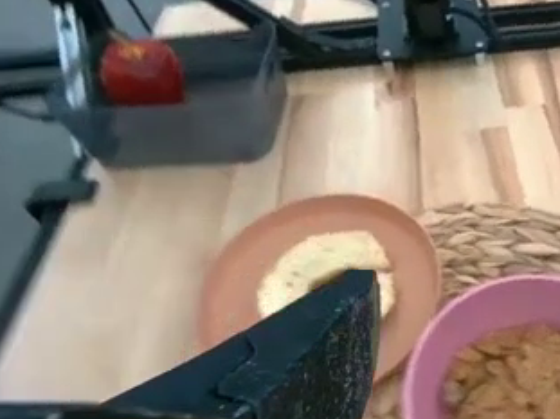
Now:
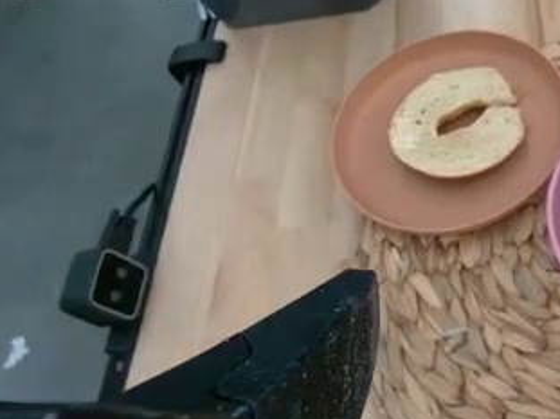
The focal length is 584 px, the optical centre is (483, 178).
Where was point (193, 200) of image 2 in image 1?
[25, 357]
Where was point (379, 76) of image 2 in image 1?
[255, 232]
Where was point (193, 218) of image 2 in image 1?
[21, 379]
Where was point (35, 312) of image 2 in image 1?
out of view
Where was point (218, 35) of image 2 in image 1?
[91, 173]
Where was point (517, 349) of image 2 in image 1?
out of view
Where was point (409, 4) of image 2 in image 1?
[295, 160]
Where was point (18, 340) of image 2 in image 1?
out of view
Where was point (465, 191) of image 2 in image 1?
hidden
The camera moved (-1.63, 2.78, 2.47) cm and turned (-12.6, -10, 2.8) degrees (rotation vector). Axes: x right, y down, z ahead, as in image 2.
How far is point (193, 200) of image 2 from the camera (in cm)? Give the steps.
Same point in image 1: (25, 357)
Lens distortion: too large to triangulate
Depth ≈ 49.5 cm
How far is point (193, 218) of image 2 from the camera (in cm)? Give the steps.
Same point in image 1: (21, 379)
Lens distortion: too large to triangulate
Depth ≈ 48.4 cm
